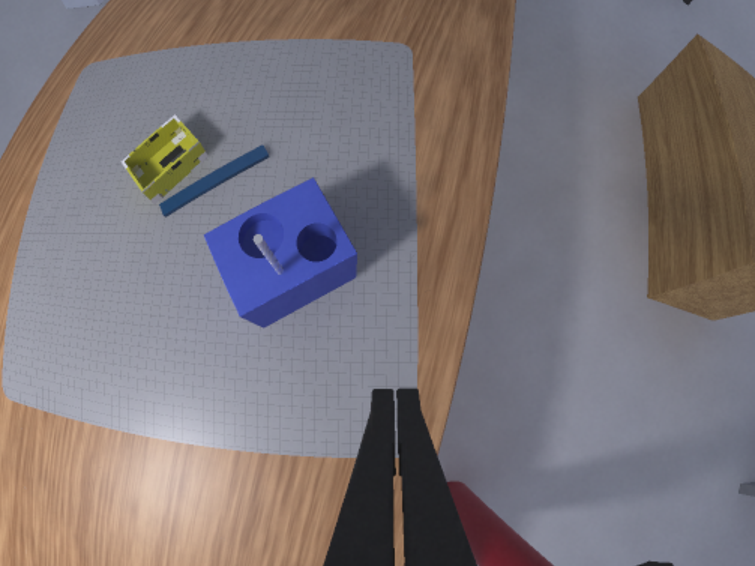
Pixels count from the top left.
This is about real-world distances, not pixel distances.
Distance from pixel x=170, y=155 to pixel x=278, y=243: 18.1cm
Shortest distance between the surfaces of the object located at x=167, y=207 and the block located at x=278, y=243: 7.4cm
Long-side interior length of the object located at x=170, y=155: 6.4cm
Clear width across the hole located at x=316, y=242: 2.7cm
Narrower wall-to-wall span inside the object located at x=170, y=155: 4.5cm
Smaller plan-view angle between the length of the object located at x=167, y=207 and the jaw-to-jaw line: 31 deg
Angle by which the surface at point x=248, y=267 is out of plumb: 90 deg
